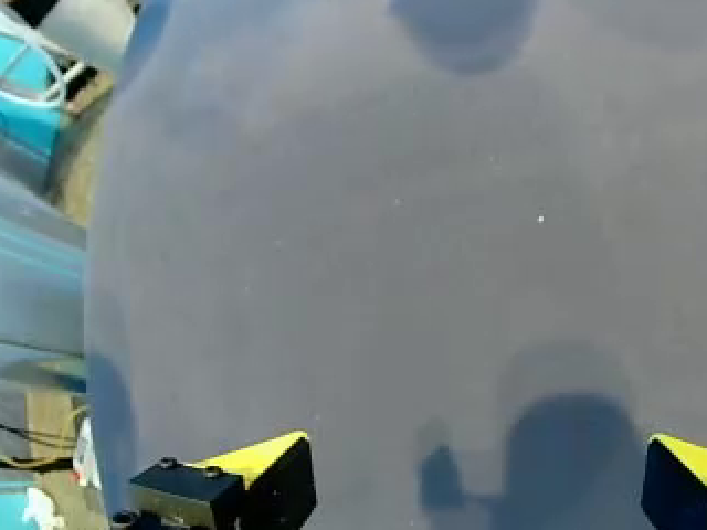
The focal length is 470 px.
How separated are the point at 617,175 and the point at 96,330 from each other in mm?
429

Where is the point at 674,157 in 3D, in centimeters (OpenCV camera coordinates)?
(17.8, -6.4, 21.2)

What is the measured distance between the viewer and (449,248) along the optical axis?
0.257 meters

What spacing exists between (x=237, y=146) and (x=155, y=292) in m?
0.130

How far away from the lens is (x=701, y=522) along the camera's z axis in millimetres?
60

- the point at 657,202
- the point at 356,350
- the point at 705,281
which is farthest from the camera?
the point at 356,350

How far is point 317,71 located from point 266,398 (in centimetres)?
23.6

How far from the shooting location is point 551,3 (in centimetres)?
27.1

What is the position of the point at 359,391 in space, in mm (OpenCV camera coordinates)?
(1, 72, 259)

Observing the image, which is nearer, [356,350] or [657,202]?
[657,202]

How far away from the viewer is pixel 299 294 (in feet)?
0.955

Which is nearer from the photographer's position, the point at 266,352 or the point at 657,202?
the point at 657,202

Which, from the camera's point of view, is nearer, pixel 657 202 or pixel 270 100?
pixel 657 202

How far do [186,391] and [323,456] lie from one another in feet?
0.391

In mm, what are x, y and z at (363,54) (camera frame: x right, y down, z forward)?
(0, -156, 323)

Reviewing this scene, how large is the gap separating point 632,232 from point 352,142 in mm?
185

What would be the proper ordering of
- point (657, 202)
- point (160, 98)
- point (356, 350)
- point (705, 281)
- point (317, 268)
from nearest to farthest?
1. point (705, 281)
2. point (657, 202)
3. point (356, 350)
4. point (317, 268)
5. point (160, 98)

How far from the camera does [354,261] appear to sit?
0.280 metres

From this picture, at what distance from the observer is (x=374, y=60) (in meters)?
0.317

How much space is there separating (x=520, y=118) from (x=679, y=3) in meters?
0.159

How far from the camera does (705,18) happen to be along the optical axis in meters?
0.220

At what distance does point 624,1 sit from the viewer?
249 mm

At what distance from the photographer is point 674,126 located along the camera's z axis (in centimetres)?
21.6
